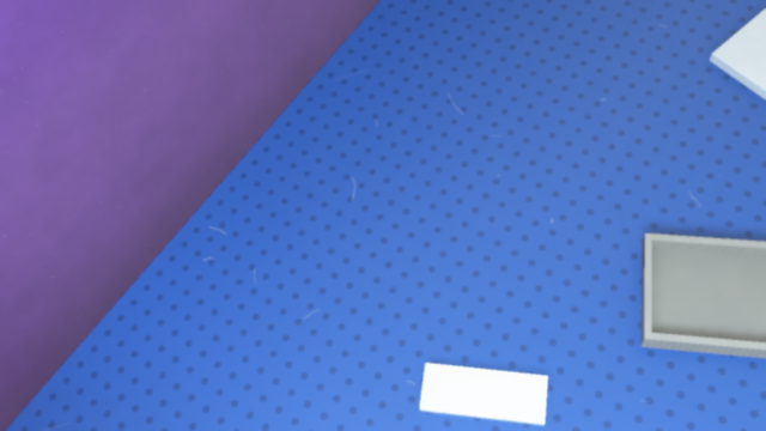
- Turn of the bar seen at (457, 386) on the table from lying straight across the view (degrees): 9
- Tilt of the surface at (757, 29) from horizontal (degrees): 0
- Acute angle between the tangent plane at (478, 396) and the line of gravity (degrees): 90
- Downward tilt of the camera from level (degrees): 61
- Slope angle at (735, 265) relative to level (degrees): 0
